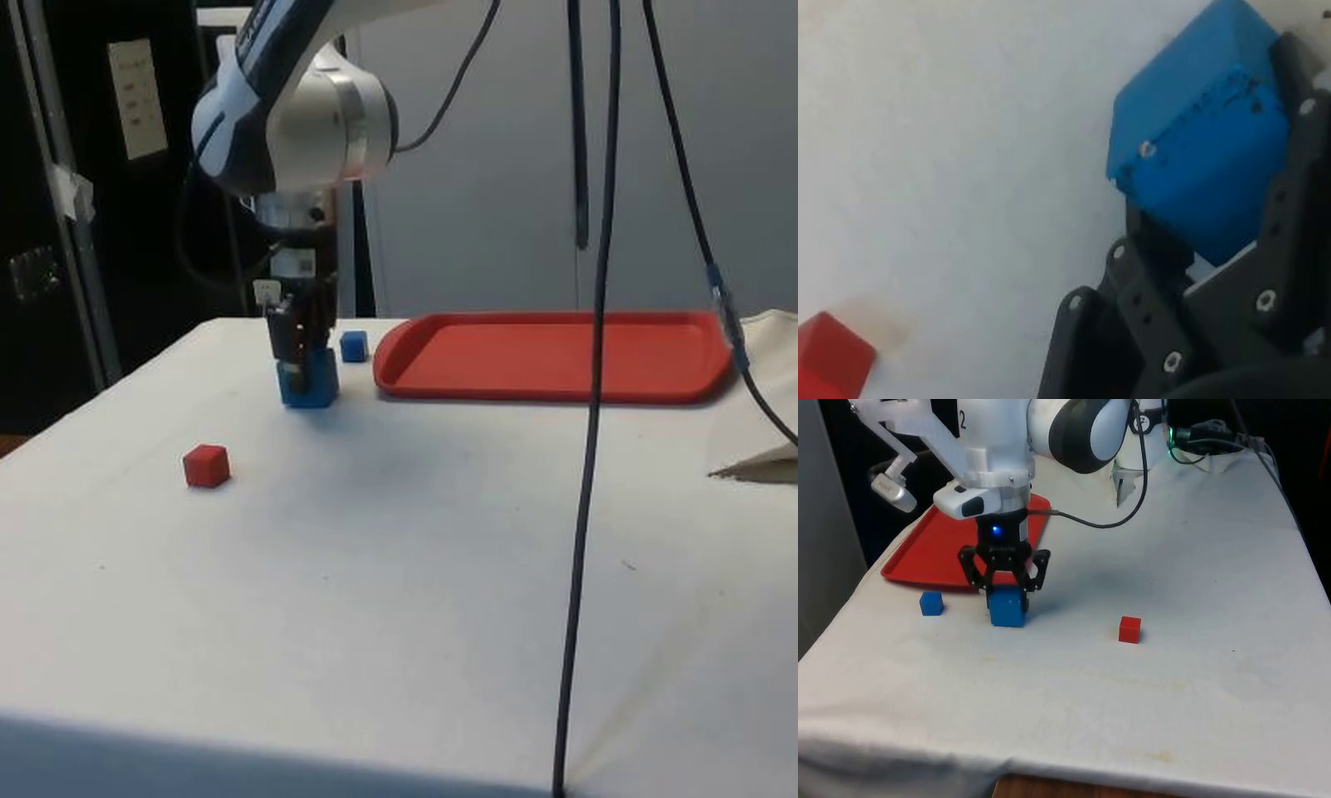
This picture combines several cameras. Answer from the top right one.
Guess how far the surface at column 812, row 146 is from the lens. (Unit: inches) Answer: 11.8 inches
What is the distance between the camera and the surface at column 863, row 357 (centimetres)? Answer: 34.9 centimetres
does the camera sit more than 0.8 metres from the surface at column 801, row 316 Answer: no
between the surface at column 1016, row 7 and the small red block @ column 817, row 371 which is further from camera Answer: the small red block @ column 817, row 371
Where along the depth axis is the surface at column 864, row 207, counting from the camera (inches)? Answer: 12.3 inches
